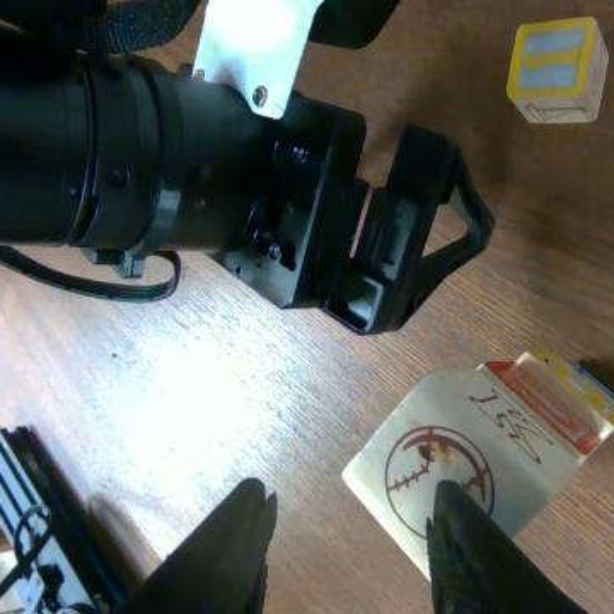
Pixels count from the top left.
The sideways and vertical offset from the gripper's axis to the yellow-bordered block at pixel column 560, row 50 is eight centimetres to the right and seven centimetres up.
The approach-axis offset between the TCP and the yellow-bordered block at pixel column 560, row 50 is sixteen centimetres.
